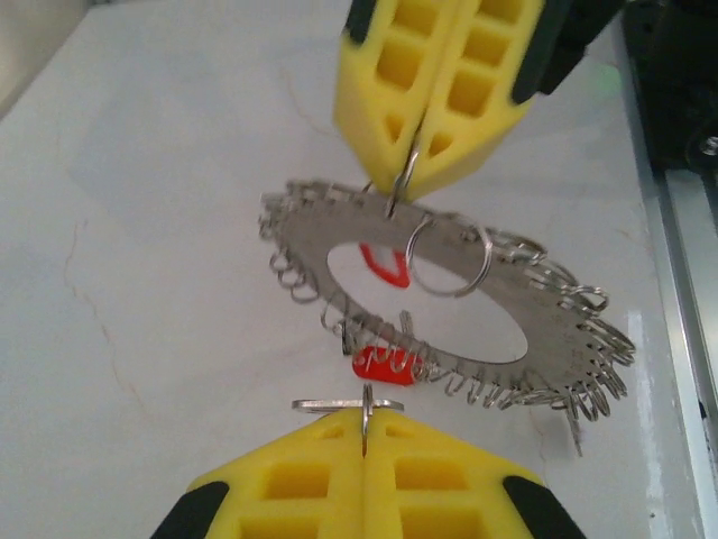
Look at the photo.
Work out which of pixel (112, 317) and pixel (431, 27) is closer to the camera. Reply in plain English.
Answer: Between pixel (431, 27) and pixel (112, 317), the nearer to the camera turns out to be pixel (431, 27).
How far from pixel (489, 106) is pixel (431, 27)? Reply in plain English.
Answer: The Euclidean distance from pixel (431, 27) to pixel (489, 106) measures 24 millimetres.
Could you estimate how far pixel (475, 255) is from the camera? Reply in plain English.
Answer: Pixel (475, 255) lies at roughly 122 millimetres from the camera.
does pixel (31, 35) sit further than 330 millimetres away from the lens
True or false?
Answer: True.
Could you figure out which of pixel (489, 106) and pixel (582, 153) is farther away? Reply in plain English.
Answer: Between pixel (489, 106) and pixel (582, 153), the more distant from the lens is pixel (582, 153).
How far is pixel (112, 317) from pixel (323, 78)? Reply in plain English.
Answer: Between pixel (112, 317) and pixel (323, 78), the distance is 302 millimetres.
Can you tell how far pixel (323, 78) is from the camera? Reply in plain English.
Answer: Pixel (323, 78) sits 453 millimetres from the camera.
